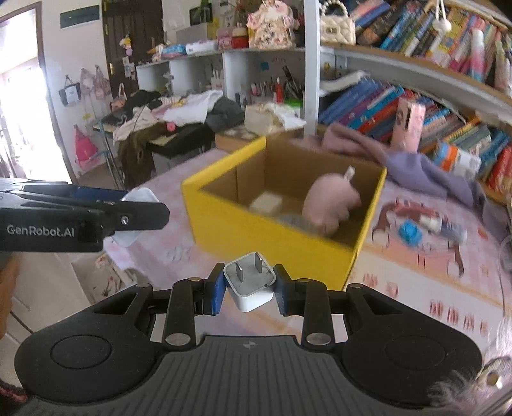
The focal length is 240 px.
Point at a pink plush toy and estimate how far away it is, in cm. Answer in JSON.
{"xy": [331, 202], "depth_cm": 34.8}
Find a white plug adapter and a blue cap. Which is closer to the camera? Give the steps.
White plug adapter: pixel (251, 288), depth: about 11.6 cm
Blue cap: pixel (410, 232), depth: about 35.8 cm
Compare the depths: 11.6 < 35.8
Answer: white plug adapter
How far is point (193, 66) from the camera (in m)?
1.113
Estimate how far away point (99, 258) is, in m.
1.181
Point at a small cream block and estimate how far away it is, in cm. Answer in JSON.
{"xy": [266, 202], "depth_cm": 42.0}
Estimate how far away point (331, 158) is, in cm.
38.3
